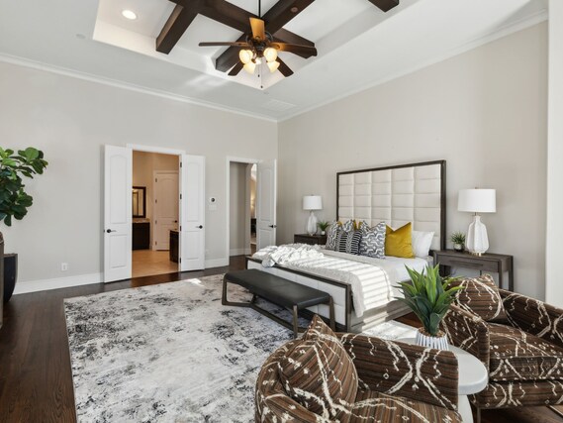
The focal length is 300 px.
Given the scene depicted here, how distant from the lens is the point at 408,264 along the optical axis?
367 centimetres

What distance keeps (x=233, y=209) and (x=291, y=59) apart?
4.27 m

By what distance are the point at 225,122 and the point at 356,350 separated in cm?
592

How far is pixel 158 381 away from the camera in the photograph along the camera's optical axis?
7.33 ft

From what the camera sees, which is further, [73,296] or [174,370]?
[73,296]

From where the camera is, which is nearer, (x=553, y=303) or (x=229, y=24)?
(x=553, y=303)

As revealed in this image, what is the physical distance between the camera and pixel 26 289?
179 inches

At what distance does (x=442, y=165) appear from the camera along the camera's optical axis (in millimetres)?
4103

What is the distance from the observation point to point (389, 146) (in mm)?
4878

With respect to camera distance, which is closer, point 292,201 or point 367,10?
point 367,10

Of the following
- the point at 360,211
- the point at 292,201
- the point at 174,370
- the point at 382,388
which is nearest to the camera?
the point at 382,388

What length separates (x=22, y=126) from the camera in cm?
450

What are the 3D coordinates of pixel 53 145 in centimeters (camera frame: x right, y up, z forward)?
(-353, 103, 474)

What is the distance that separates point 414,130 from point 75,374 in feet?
16.0

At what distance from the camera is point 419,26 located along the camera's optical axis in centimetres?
349

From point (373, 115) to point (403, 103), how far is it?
0.55 m

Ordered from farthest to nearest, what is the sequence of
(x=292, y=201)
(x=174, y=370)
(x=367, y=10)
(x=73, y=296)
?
(x=292, y=201)
(x=73, y=296)
(x=367, y=10)
(x=174, y=370)

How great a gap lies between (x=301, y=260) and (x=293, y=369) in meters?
2.78

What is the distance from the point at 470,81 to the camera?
3.90 meters

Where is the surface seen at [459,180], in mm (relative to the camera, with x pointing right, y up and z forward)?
(2375, 408, 3999)

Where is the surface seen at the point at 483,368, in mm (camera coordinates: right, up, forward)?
(1024, -793, 1520)

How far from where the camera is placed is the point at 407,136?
462 centimetres

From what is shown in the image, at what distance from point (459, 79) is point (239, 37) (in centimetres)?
305
